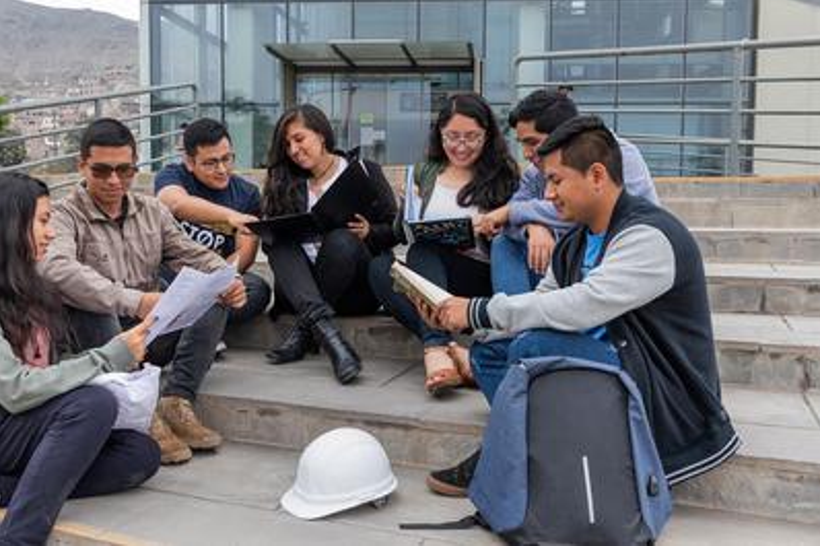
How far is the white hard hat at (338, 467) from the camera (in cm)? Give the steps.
Endpoints: (287, 489), (396, 489)
True size ≈ 34.6 cm
Size in pixels = 396 − 287 = 109 px
Focal length ≈ 810 px
Distance = focal length × true size / size in pixels = 810 × 34.6 / 109 = 257.1 cm
